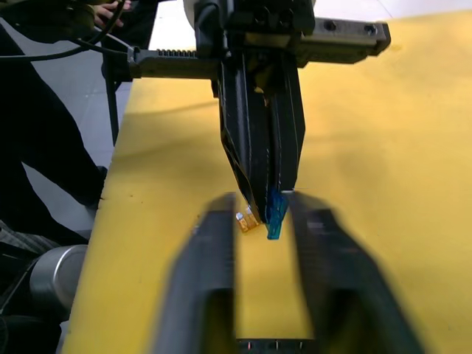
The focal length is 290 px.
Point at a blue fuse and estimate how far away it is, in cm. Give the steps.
Location: (277, 206)
Endpoints: (271, 239), (280, 192)
Apparent size = sqrt((280 - 271)**2 + (239 - 192)**2) = 48 px
Actual size ~ 1.7 cm
Depth = focal length * actual size / apparent size = 290 * 1.7 / 48 = 10.3 cm
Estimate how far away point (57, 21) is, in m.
0.233
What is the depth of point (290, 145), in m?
0.113
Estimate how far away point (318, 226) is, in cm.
7.6
